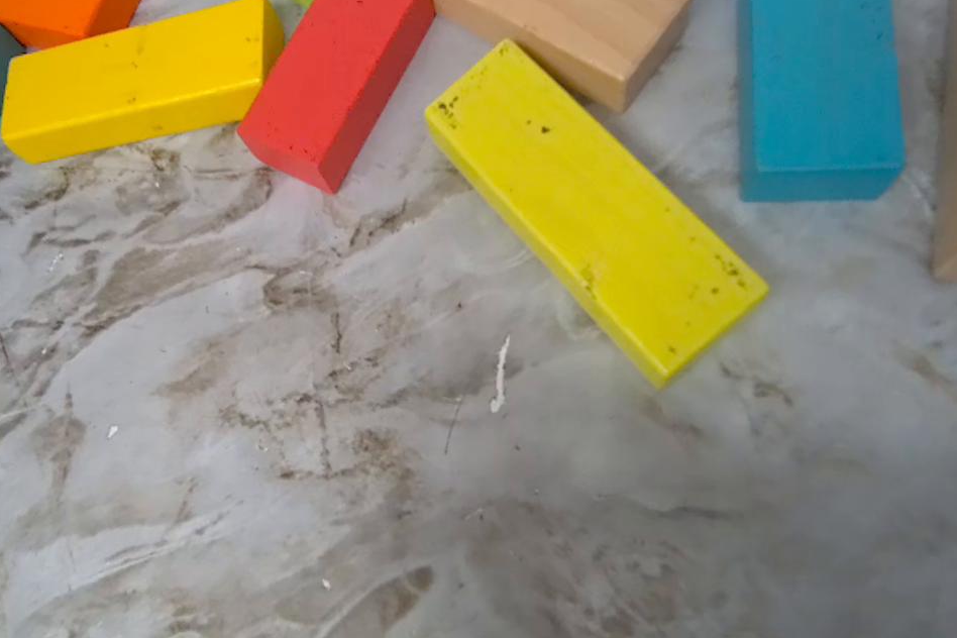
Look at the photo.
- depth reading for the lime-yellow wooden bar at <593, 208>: 16 cm
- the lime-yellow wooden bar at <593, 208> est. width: 3 cm
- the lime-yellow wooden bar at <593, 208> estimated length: 9 cm
